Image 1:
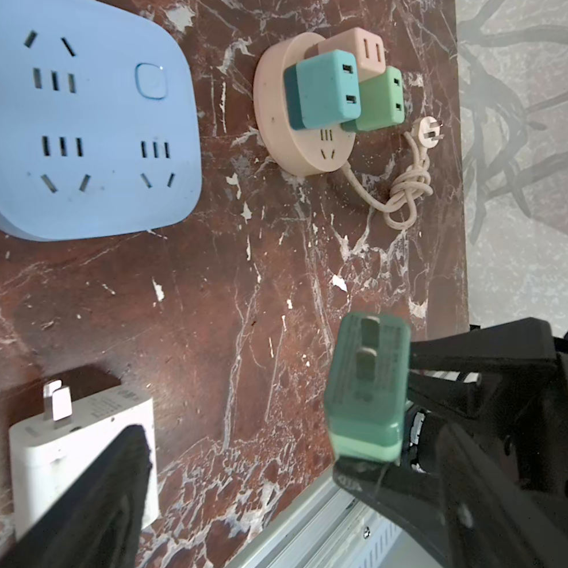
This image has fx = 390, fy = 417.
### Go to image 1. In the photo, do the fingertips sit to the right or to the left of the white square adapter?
right

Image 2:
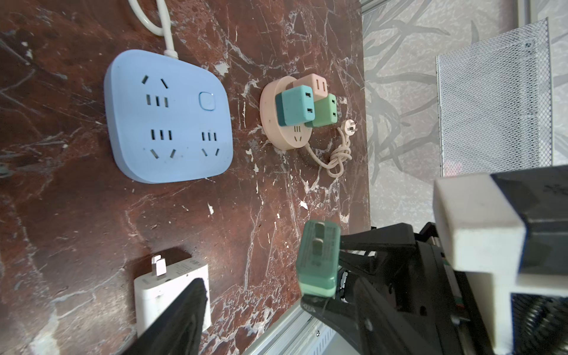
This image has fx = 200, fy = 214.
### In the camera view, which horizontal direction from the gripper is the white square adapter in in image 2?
left

